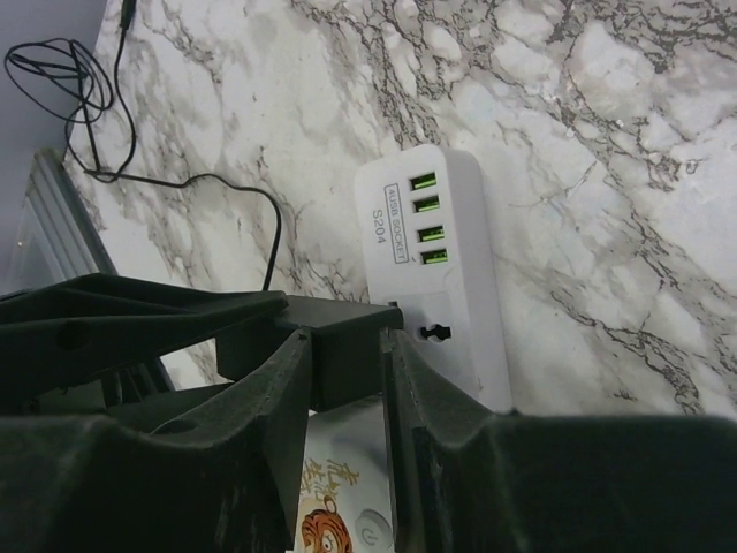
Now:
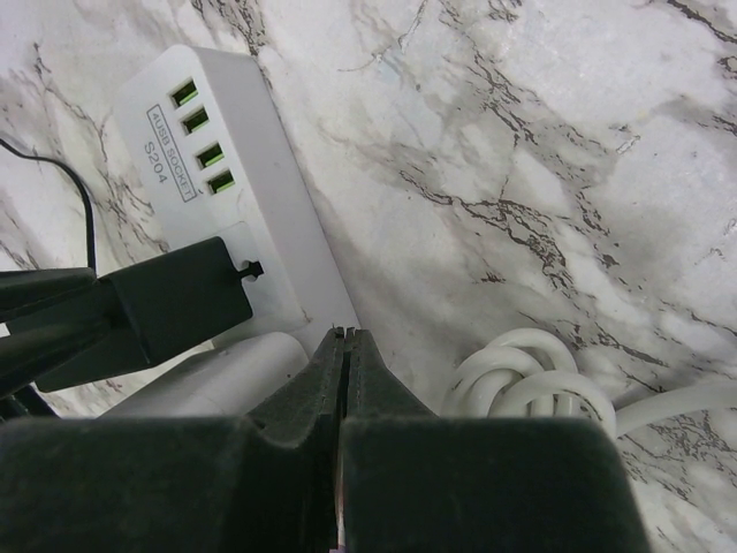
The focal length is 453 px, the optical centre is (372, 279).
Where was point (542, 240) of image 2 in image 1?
[678, 371]
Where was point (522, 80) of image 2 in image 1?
[672, 237]
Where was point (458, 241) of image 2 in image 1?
[596, 358]
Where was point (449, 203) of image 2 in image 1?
[592, 325]
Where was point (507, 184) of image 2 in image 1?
[648, 319]
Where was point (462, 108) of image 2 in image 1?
[614, 251]
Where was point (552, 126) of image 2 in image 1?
[696, 278]
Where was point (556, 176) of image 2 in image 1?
[697, 321]
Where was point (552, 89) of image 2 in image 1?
[699, 249]
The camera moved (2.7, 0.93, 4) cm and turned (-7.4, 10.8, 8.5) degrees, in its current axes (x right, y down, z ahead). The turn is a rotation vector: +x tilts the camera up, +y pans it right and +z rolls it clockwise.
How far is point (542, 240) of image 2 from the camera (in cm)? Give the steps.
In image 1: (678, 371)
Lens distortion: small
With the camera's turn undone = (678, 371) rotated by (7.4, -10.8, -8.5) degrees = (569, 270)
Disparity in y = 270 − 240 = 30 px
Pixels from centre = 270 − 279 = -9 px
Depth = (focal length × move down − pixels from centre × move ahead) ÷ disparity = (453 × 0.93 − (-9) × 4) ÷ 30 = (421.29 − (-36)) ÷ 30 = 457.29 ÷ 30 = 15.2 cm
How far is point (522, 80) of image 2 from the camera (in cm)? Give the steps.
In image 1: (672, 237)
Lens distortion: small
With the camera's turn undone = (672, 237) rotated by (7.4, -10.8, -8.5) degrees = (555, 149)
Disparity in y = 149 − 80 = 69 px
Pixels from centre = 149 − 279 = -130 px
Depth = (focal length × move down − pixels from centre × move ahead) ÷ disparity = (453 × 0.93 − (-130) × 4) ÷ 69 = (421.29 − (-520)) ÷ 69 = 941.29 ÷ 69 = 13.6 cm
